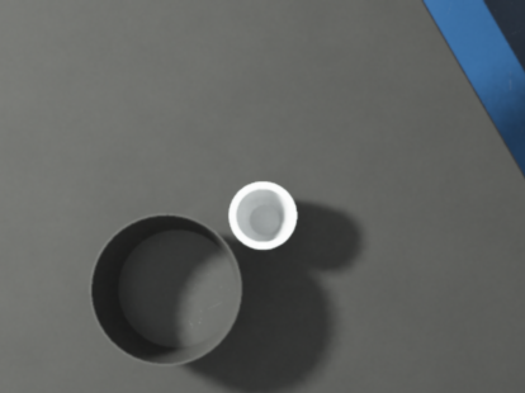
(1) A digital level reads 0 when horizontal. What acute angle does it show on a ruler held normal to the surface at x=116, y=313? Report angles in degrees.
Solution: 10
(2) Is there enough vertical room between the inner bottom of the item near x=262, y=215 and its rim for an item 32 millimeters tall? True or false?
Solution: true
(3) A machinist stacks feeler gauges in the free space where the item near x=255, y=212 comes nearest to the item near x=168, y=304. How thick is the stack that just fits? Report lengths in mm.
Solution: 10
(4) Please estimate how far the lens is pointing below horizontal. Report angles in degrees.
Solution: 85
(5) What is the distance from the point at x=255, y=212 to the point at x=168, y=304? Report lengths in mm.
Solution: 108
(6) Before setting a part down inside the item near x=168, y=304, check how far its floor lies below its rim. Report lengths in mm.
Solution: 76
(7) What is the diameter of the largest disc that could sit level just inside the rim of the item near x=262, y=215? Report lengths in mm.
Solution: 44
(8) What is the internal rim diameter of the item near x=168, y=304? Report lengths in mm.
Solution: 114
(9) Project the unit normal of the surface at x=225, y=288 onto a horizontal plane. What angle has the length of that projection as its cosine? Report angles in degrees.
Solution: 90
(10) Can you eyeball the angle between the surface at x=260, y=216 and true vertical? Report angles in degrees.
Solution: 89
